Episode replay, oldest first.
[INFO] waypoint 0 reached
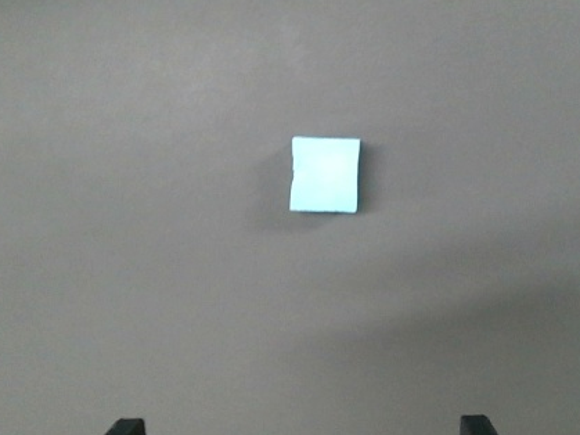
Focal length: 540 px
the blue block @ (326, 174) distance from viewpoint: 0.46 m
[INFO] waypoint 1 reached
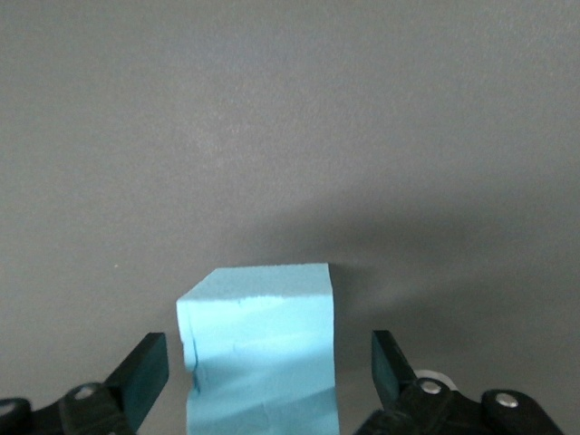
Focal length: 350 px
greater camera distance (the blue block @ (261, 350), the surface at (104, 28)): the surface at (104, 28)
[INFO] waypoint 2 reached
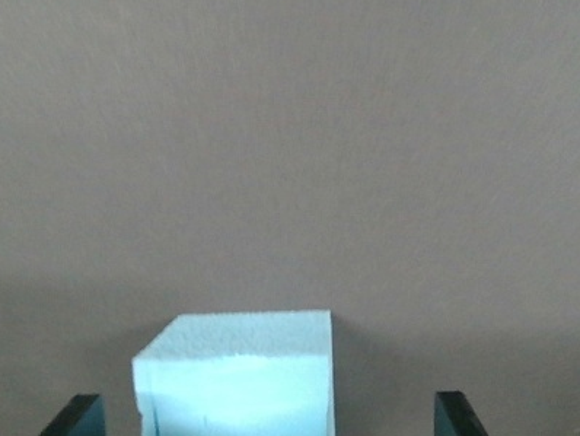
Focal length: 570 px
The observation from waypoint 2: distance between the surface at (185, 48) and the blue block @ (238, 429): 0.14 m
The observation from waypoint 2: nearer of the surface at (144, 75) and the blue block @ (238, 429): the blue block @ (238, 429)
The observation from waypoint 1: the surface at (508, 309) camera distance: 0.17 m
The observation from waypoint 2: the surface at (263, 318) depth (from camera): 0.21 m
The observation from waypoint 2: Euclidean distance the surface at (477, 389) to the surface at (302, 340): 0.09 m
